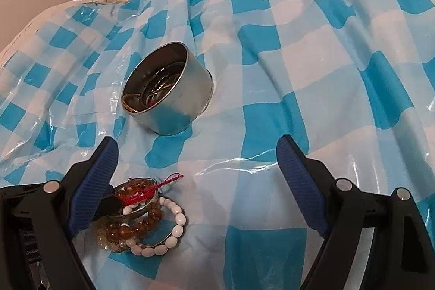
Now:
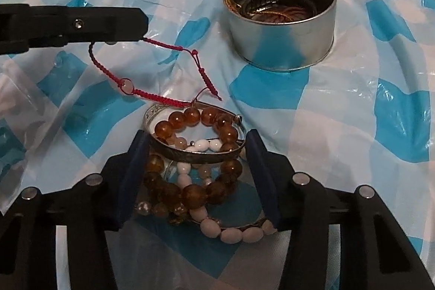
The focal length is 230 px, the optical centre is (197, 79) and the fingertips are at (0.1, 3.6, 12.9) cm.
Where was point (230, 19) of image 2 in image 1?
[130, 114]
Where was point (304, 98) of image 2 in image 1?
[183, 151]
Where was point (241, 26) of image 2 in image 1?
[138, 117]
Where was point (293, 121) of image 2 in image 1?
[177, 171]
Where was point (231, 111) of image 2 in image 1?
[148, 176]
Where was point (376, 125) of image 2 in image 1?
[242, 148]
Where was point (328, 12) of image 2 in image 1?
[185, 74]
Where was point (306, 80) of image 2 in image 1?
[189, 134]
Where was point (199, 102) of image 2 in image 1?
[131, 179]
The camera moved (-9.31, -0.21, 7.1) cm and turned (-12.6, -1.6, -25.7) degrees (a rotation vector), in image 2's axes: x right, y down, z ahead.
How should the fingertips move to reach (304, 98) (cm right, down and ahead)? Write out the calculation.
In image 1: (183, 151)
Lens distortion: large, but it mostly cancels out here
With the camera's turn undone = (183, 151) rotated by (12.6, 1.6, 25.7) degrees = (172, 89)
Parallax in x = 172 - 304 = -132 px
Pixels from centre = 172 - 197 = -25 px
Depth = (focal length · move right - pixels from centre · move ahead) / parallax = (230 · (-9.31) - (-25) · 7.1) / (-132) = (-2141.3 - (-177.5)) / (-132) = -1963.8 / (-132) = 14.9 cm
Right of the camera ≈ 7.5 cm
Down from the camera ≈ 1.3 cm
Offset = (right, down, depth) - fingertips = (7.5, 1.3, 14.9) - (0.1, 3.6, 12.9) = (7.4, -2.3, 2.0) cm
If I closed now, would that point be between the fingertips? no
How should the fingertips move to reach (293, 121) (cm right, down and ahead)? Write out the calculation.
In image 1: (177, 171)
Lens distortion: too large to triangulate
Depth by eye ≈ 12.9 cm
Right of the camera ≈ 5.8 cm
Down from the camera ≈ 2.5 cm
Offset = (right, down, depth) - fingertips = (5.8, 2.5, 12.9) - (0.1, 3.6, 12.9) = (5.7, -1.1, 0.0) cm
If I closed now, would that point be between the fingertips? no
